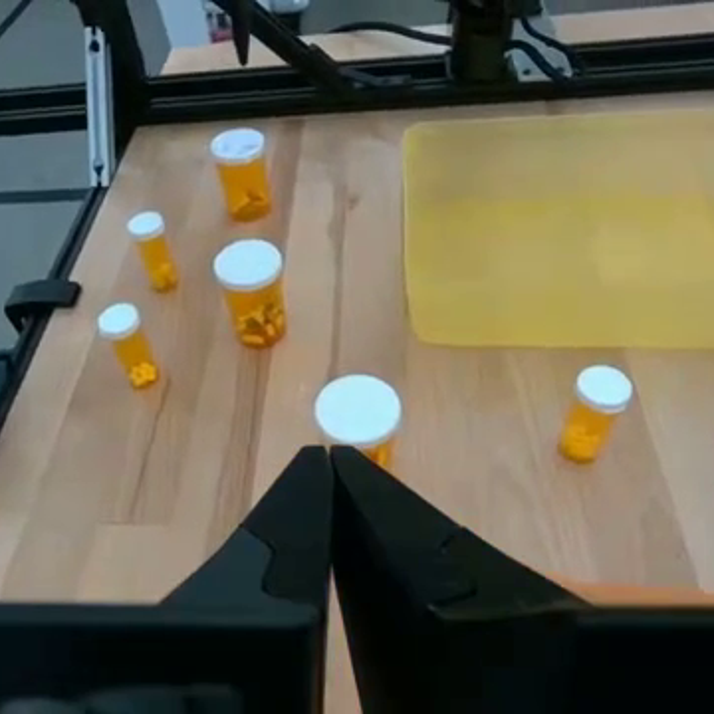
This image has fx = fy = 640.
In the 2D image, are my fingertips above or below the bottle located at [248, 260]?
below

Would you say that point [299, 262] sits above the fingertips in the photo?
yes

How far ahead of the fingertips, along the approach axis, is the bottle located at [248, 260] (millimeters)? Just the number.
327

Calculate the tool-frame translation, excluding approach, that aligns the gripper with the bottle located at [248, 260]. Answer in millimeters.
left: 20, then down: 33

